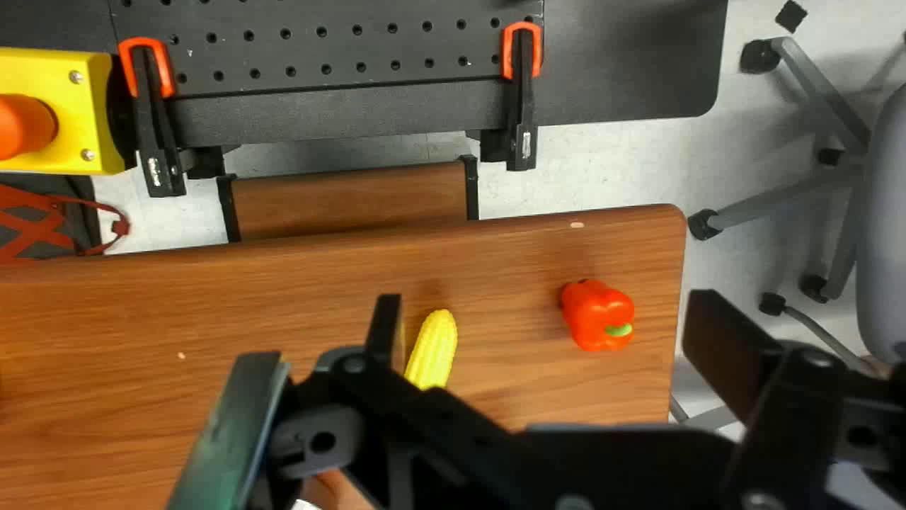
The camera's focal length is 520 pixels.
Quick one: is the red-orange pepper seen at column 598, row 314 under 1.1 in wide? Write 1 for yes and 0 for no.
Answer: 0
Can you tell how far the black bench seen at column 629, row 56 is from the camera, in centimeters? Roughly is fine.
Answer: Depth: 44 cm.
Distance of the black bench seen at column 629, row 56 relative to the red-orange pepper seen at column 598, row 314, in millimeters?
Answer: Approximately 223 mm.
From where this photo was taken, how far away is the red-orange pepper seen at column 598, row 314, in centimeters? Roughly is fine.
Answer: The camera is 38 cm from the red-orange pepper seen at column 598, row 314.
